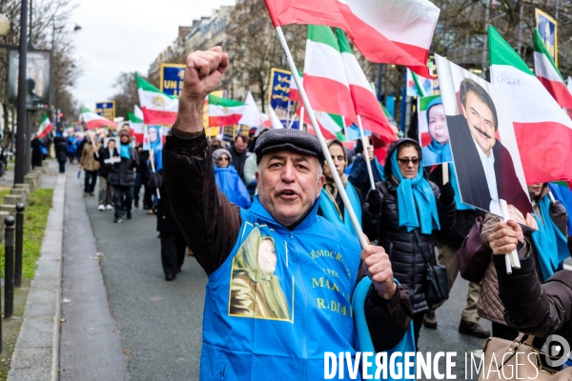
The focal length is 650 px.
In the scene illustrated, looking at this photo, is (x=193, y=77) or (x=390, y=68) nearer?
(x=193, y=77)

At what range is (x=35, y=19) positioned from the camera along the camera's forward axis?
2441 cm

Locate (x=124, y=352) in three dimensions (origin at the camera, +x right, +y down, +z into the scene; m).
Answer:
(-1.41, 1.42, 5.64)

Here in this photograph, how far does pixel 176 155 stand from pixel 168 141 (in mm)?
65

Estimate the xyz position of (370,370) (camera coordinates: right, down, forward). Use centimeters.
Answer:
(30, 65, 230)

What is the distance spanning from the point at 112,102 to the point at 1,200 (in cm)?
1685

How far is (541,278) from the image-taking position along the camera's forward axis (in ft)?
14.5

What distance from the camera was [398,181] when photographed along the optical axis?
5.16 m

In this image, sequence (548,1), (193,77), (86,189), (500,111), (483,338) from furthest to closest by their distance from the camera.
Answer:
1. (86,189)
2. (548,1)
3. (483,338)
4. (500,111)
5. (193,77)

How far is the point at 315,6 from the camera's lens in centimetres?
313

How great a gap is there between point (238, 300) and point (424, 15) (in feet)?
6.00

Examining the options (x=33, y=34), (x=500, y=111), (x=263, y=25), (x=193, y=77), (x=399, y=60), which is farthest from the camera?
(x=263, y=25)

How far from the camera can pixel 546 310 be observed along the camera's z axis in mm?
2477

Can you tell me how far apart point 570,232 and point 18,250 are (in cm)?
530

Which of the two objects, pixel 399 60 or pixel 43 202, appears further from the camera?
pixel 43 202

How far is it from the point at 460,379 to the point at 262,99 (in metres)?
35.4

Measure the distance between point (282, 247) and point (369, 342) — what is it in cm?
46

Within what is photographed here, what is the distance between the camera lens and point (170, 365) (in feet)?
17.5

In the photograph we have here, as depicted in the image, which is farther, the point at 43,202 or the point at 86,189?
the point at 86,189

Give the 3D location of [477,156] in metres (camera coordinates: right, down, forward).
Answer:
(0.75, -0.13, 2.54)

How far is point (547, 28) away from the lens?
6922 millimetres

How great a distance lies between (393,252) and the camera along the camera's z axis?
197 inches

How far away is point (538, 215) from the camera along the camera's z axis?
15.3ft
